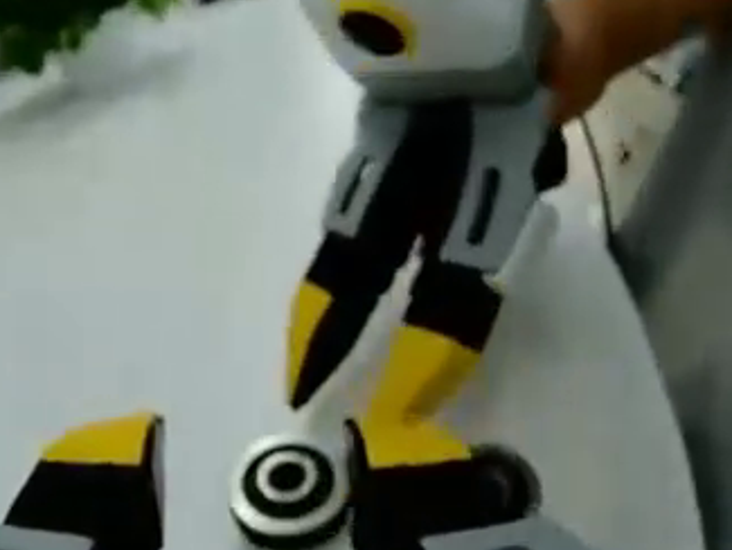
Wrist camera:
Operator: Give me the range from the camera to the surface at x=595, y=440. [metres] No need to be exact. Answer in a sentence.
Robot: The depth is 0.17 metres.
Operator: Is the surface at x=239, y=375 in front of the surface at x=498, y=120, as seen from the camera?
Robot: No
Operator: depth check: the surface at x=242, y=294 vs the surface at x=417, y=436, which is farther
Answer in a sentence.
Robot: The more distant is the surface at x=242, y=294.
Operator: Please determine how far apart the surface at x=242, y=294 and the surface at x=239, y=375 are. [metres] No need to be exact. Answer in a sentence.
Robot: The distance is about 0.06 metres.
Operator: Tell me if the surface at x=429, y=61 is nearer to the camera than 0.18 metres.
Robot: Yes
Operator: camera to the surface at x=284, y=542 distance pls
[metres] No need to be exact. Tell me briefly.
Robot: About 0.14 metres.
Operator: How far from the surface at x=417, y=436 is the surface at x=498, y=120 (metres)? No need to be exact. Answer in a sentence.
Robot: That's roughly 0.10 metres.
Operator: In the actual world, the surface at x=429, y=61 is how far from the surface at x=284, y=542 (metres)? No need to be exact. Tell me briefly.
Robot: About 0.16 metres apart.
